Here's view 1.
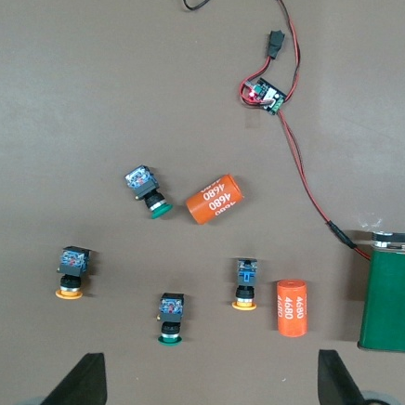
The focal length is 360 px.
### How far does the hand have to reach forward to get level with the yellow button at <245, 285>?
Ignoring sideways offset, the yellow button at <245, 285> is ahead of the fingertips along the approach axis by 387 mm.

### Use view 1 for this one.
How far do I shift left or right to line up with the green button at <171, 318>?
Seen from the wrist camera, the green button at <171, 318> is offset from the fingertips by 94 mm to the left.

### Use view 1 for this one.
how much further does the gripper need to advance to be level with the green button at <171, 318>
Counting only the direction the gripper points, the green button at <171, 318> is ahead of the jaw tips by 395 mm.

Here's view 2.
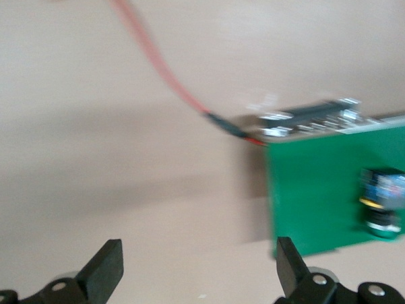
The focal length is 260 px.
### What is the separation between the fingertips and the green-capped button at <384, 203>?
Measured from the fingertips, the green-capped button at <384, 203> is 227 mm away.

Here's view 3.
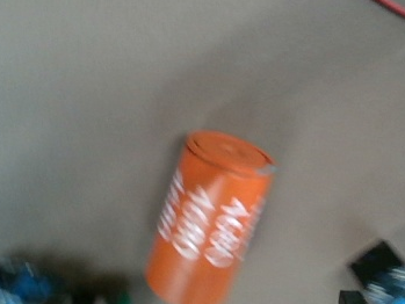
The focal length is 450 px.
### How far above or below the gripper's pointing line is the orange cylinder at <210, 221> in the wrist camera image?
In the eye-in-hand camera, the up/down gap between the gripper's aim and the orange cylinder at <210, 221> is 17 mm up.

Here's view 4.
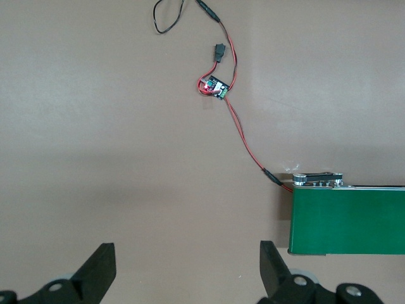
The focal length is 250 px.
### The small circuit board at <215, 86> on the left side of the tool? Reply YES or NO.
NO

